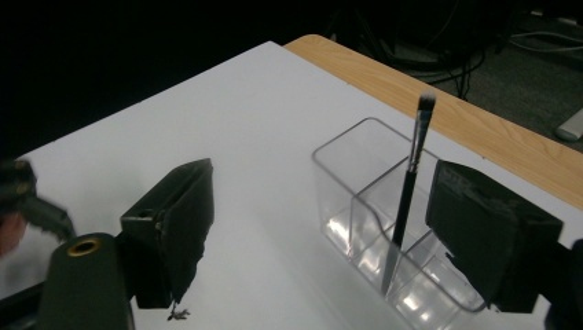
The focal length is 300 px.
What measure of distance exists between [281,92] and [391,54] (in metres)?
1.190

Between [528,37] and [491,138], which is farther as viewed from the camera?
[528,37]

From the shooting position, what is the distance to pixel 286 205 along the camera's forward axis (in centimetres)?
30.3

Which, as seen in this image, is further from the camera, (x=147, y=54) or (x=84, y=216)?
(x=147, y=54)

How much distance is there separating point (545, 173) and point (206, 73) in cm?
47.5

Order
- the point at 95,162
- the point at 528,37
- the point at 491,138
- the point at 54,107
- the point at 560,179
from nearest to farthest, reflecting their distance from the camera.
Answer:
the point at 560,179
the point at 491,138
the point at 95,162
the point at 54,107
the point at 528,37

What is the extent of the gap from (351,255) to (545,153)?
0.866 feet

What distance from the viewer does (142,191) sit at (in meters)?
0.339

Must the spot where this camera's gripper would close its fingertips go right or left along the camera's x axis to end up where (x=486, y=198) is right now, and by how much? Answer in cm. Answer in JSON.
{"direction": "right", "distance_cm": 3.9}

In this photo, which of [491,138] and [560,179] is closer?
[560,179]

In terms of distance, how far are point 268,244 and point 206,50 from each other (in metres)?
1.006

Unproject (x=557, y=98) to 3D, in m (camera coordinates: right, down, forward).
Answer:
(1.115, -0.278, 1.241)

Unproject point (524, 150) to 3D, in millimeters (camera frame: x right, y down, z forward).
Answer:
(265, -16, 336)

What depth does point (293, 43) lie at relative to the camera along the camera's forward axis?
569 mm

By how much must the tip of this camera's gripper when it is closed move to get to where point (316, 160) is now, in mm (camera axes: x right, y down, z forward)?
(9, -10, 92)

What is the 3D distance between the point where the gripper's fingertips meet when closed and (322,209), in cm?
14.0

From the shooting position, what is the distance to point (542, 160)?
0.325 metres

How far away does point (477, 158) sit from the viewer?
1.022ft

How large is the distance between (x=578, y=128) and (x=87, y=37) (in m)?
1.657

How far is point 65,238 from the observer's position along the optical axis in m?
0.193

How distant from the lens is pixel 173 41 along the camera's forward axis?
1006 millimetres

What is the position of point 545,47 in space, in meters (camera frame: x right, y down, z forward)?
(1.261, -0.582, 1.474)

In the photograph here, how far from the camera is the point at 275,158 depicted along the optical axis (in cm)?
34.8

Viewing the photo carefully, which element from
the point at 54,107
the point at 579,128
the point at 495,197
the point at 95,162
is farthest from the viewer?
the point at 579,128

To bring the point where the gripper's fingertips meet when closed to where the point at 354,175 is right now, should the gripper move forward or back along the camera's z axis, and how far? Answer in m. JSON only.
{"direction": "forward", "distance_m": 0.129}

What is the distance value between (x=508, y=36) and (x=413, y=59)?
41.2cm

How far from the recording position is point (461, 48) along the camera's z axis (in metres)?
1.391
